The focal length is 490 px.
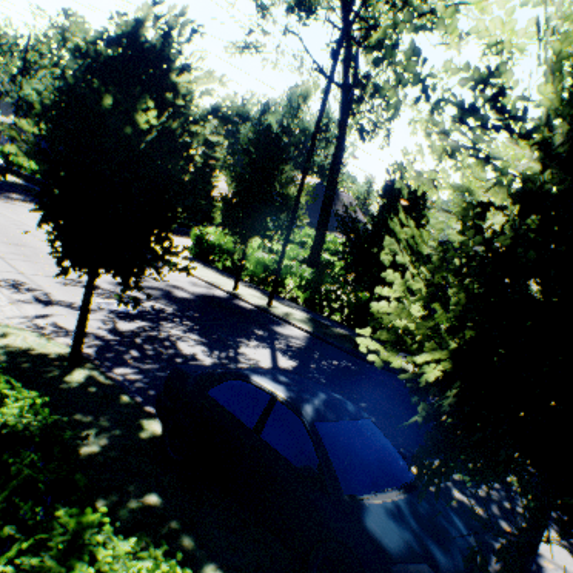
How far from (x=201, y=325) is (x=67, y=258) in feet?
21.2

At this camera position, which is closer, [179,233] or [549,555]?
[549,555]

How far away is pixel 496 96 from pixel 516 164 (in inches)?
24.5

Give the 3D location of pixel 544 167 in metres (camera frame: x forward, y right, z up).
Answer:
(2.71, 1.46, 0.66)

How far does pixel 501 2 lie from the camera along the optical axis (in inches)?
109

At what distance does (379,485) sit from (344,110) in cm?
2290

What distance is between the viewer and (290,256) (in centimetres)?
3422

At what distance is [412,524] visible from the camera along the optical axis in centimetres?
503

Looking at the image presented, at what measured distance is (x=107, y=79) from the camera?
8.27 meters

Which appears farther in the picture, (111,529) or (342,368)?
(342,368)

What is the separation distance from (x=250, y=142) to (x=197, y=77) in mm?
12070

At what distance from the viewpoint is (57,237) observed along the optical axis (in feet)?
28.4

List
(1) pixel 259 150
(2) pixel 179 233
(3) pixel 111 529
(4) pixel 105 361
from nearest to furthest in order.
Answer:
(3) pixel 111 529 → (4) pixel 105 361 → (1) pixel 259 150 → (2) pixel 179 233

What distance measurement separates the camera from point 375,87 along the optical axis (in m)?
3.23

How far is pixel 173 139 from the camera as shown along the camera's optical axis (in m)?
8.44

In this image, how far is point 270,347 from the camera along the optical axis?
48.0 ft

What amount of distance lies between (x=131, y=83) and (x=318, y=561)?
7.67 metres

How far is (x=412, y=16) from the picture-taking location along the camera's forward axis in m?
2.99

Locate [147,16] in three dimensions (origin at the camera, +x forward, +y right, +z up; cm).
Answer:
(793, -207, 407)

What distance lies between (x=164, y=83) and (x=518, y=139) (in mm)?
7376

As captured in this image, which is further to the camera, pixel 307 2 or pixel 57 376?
pixel 307 2

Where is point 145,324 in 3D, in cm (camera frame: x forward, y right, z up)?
(1356, -373, -106)

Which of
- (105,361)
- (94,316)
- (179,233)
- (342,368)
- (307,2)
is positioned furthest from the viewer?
(179,233)
